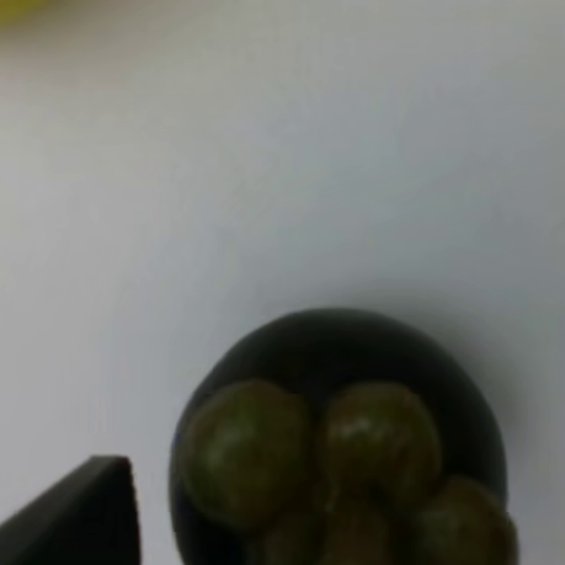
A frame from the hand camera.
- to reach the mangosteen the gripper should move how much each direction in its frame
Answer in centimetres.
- 0.9 centimeters to the left, 0.6 centimeters up, 0.1 centimeters forward
